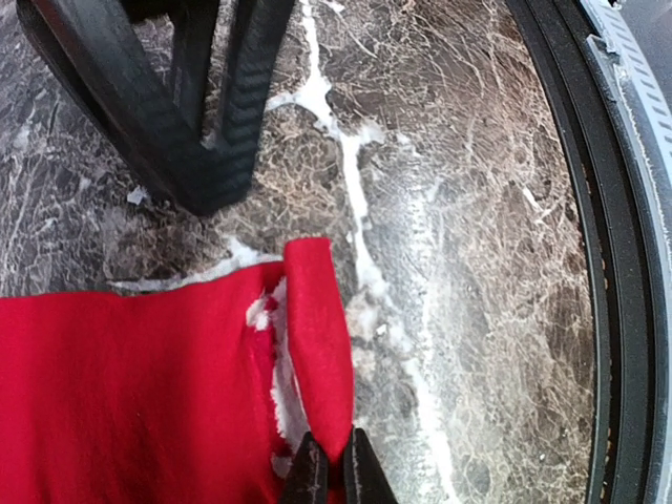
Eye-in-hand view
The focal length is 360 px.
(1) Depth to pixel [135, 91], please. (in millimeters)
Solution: Approx. 57 mm.
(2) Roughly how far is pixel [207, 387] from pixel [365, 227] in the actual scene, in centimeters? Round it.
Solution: Approx. 7 cm.
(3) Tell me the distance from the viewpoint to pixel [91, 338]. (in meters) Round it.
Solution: Approx. 0.10 m.
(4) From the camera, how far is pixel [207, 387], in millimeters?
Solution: Approx. 96 mm.
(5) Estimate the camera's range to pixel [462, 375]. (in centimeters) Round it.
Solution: Approx. 11 cm.
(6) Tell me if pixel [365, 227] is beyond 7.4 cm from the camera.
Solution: Yes.
